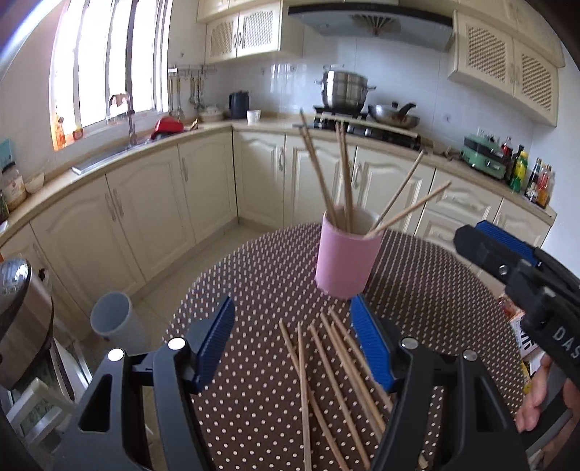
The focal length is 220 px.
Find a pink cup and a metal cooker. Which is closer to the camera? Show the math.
Pink cup: at (347, 257), depth ≈ 26.0 cm
Metal cooker: at (345, 89), depth ≈ 99.3 cm
Compare the depths: 26.0 < 99.3
Closer: pink cup
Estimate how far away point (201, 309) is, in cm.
27.6
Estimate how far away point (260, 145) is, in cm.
122.4
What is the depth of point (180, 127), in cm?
108.0
